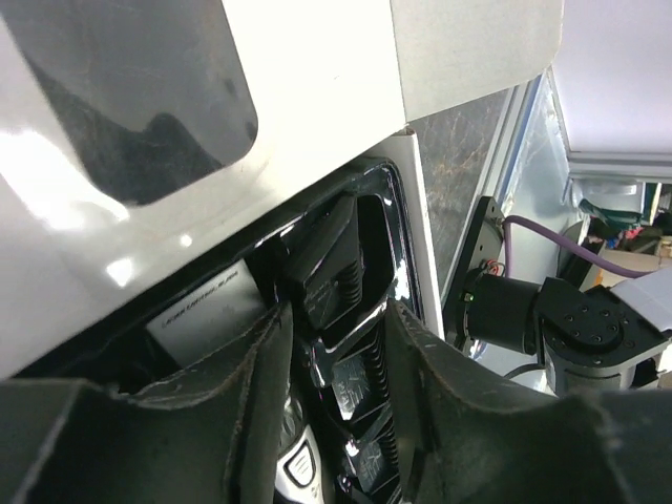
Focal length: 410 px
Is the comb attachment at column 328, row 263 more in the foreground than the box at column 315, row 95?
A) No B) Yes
A)
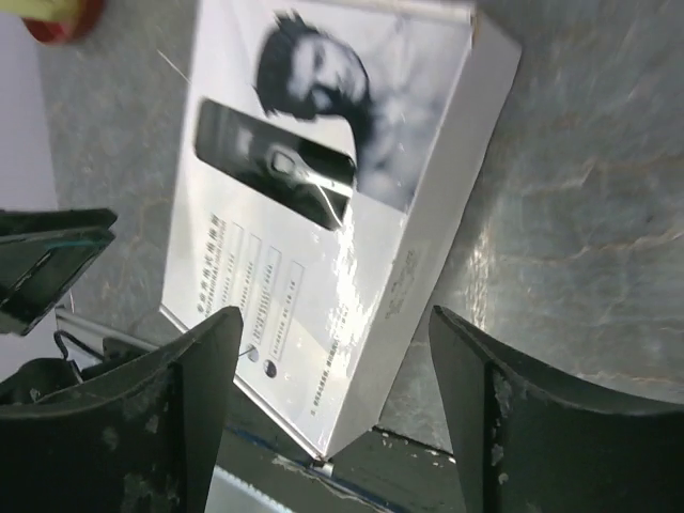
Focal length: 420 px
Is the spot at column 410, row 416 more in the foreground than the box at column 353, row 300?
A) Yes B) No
B)
